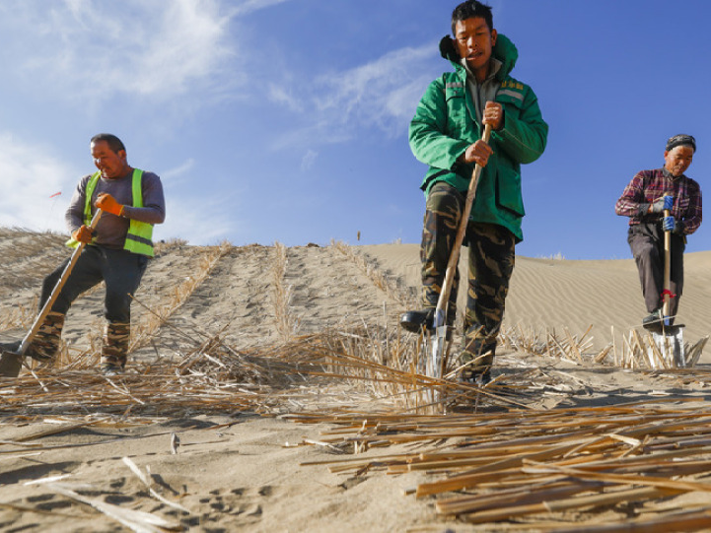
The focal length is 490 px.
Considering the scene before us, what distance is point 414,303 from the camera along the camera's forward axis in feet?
24.2

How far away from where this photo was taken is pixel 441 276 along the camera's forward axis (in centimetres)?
223

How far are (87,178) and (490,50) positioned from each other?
2977mm

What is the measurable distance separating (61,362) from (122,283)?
2.16ft

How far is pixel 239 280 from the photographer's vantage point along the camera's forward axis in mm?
9979

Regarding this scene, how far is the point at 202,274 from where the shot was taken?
1044cm

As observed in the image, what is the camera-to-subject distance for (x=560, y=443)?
3.33 feet

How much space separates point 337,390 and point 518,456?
1.85 meters

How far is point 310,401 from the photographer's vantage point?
227 centimetres

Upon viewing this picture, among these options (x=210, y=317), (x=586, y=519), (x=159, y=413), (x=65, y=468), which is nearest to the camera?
(x=586, y=519)

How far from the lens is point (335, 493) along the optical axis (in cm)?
96

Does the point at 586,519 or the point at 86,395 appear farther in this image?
the point at 86,395

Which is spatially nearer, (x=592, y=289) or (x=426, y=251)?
(x=426, y=251)

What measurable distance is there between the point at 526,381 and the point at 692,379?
1130 mm

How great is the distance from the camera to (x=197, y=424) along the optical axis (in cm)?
188

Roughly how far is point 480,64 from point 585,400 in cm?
166

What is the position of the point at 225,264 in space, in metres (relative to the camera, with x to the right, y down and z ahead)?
(-3.17, -0.05, 11.87)

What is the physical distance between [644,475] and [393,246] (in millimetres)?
15770

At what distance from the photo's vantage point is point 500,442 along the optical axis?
0.99 m

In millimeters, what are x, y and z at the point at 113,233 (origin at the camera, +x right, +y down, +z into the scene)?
(-1674, -225, 3382)

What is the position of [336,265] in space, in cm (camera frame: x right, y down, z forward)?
(-44, -2, 1134)

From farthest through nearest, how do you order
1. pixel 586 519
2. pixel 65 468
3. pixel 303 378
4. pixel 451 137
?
pixel 303 378 > pixel 451 137 > pixel 65 468 > pixel 586 519

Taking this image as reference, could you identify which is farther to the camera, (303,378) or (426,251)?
(303,378)
